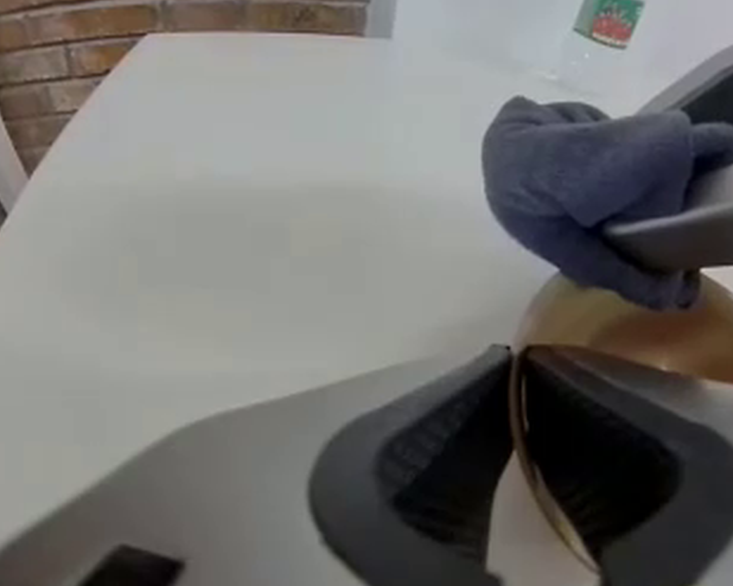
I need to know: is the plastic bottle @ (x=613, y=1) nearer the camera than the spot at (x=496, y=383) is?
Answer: No.
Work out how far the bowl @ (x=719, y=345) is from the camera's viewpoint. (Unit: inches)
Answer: About 4.3 in.
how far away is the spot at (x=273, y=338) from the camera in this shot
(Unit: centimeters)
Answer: About 15.2 cm.
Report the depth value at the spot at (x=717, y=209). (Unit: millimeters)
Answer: About 60 mm.
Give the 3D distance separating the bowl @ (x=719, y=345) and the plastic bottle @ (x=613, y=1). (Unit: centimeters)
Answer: About 31.3 cm.
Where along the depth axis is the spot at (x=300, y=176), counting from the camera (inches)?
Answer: About 7.9 in.
